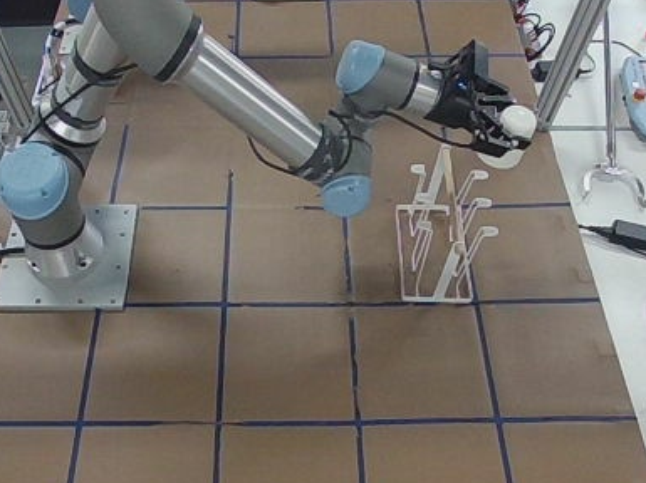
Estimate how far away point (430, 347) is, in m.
1.128
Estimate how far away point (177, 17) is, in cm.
75.9
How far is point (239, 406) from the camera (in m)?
1.080
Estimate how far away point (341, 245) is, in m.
1.249
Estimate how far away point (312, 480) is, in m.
1.009
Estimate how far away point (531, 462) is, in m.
1.023
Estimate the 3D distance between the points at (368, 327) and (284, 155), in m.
0.384
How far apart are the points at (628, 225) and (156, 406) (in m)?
1.058
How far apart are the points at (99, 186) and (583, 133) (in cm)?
114.8
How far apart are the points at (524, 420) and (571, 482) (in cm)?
12.1
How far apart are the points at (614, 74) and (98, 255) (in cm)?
134.5
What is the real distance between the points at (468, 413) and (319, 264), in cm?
40.3
